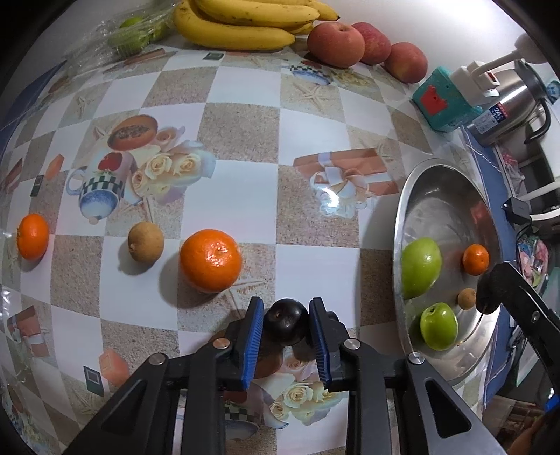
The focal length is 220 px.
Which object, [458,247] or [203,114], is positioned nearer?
[203,114]

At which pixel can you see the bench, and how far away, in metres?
(244, 147), 0.152 metres

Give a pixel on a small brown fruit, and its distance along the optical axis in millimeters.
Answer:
(146,241), 108 millimeters

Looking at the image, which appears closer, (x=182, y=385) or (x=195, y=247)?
(x=182, y=385)

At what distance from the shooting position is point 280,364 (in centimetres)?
13.3

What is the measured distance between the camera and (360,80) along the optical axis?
20.4cm

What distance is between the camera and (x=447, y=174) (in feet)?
0.569

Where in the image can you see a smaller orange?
[32, 236]

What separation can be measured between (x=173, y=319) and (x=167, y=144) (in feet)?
0.434

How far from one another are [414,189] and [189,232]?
181mm

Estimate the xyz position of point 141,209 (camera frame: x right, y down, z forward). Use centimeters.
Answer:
(-10.3, -2.7, 12.9)

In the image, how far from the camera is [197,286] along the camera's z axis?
0.109m

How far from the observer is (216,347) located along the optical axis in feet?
0.251

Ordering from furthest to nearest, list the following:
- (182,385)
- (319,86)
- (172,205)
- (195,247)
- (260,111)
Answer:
(319,86) → (260,111) → (172,205) → (195,247) → (182,385)

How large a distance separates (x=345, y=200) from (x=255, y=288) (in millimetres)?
97

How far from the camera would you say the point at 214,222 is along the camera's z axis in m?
0.140

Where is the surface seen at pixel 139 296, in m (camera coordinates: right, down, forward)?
(-0.098, 0.034, 0.120)

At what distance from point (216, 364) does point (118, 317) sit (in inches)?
3.99

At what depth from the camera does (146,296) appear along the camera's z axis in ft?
0.397

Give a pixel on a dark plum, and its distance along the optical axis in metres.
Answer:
(285, 323), 0.115 metres

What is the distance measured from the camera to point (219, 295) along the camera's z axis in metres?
0.133
